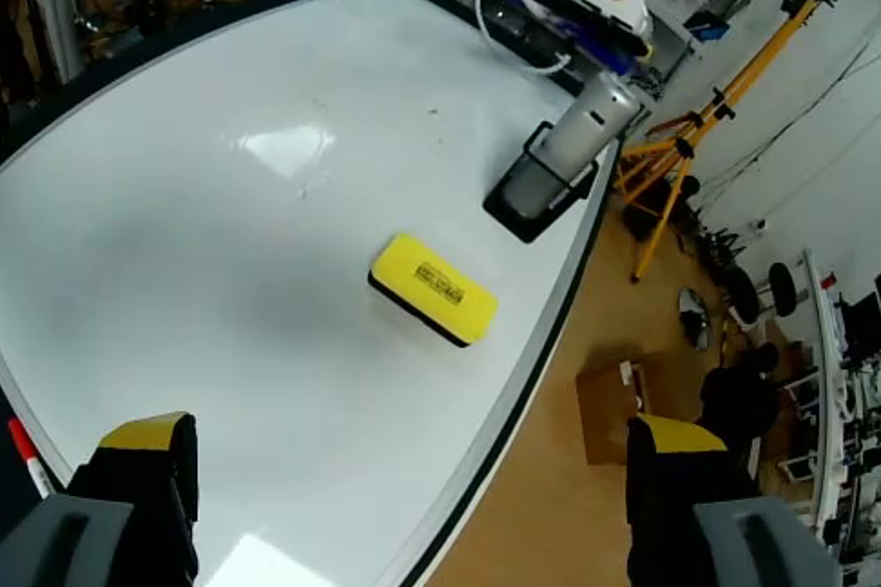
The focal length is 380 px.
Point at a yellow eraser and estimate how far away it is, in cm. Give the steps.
Position in the image: (457, 307)
Edge pixels: (383, 254), (487, 329)
Size in pixels = sqrt((487 - 383)**2 + (329 - 254)**2) = 128 px
Real size ~ 10.9 cm
Depth = focal length * real size / size in pixels = 380 * 10.9 / 128 = 32.4 cm
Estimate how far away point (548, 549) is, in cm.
92.5
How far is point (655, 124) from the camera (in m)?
1.859
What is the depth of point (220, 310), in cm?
27.6
